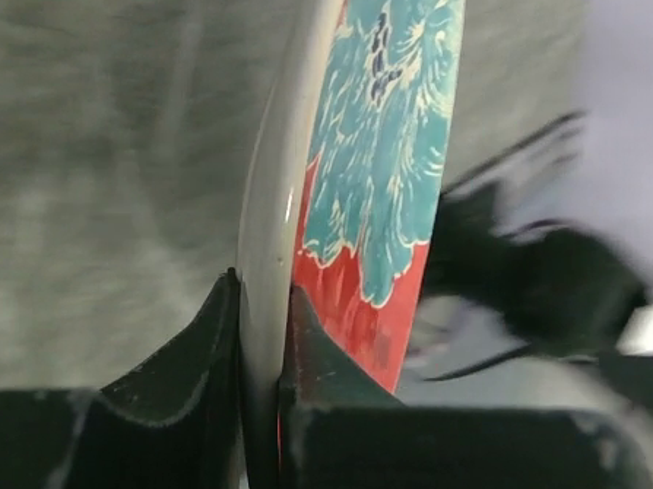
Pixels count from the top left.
From the camera's point of view, is point [399, 94] or point [548, 336] farther away?
=> point [548, 336]
Which is farther out, point [181, 294] or point [412, 218]?
=> point [181, 294]
What is the depth value of point [216, 364]? Use meters.
=> 0.090
